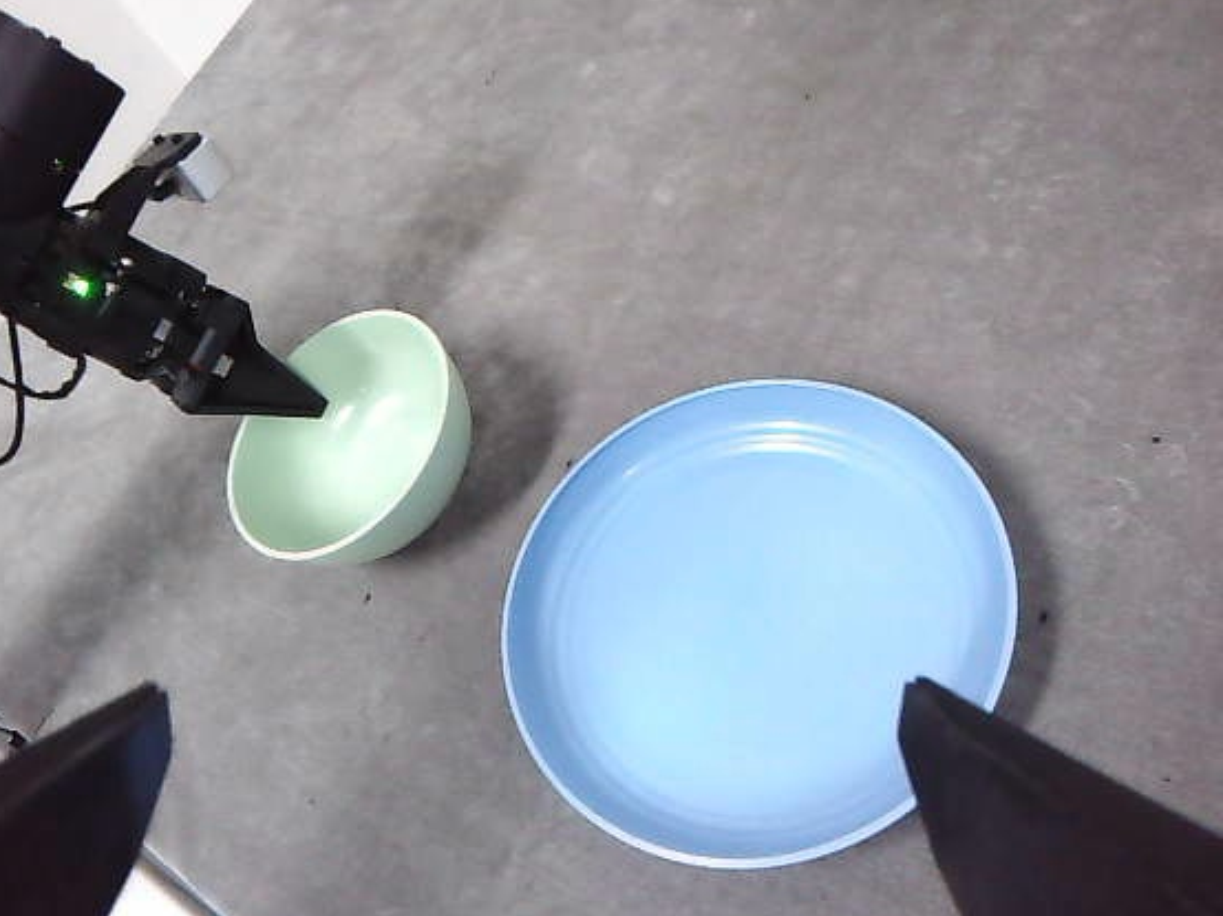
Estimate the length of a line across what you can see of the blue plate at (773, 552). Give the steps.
Real span: about 19.5 cm
Edges: (597, 822), (915, 418)
Span in the image = sqrt((915 - 597)^2 + (822 - 418)^2) = 514 px
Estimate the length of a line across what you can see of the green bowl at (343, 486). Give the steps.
Real span: about 13.2 cm
Edges: (276, 557), (434, 337)
Span in the image = sqrt((434 - 276)^2 + (557 - 337)^2) = 271 px
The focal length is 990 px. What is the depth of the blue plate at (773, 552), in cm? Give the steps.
Depth = focal length * real span / span in the image = 990 * 19.5 / 514 = 37.6 cm
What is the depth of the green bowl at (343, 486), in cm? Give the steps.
Depth = focal length * real span / span in the image = 990 * 13.2 / 271 = 48.2 cm
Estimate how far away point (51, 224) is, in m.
0.42
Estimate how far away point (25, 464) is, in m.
0.68
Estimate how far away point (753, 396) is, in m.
0.43
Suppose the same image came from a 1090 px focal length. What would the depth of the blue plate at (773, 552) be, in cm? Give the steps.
Depth = focal length * real span / span in the image = 1090 * 19.5 / 514 = 41.4 cm
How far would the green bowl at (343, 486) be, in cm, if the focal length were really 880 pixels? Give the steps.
Depth = focal length * real span / span in the image = 880 * 13.2 / 271 = 42.9 cm
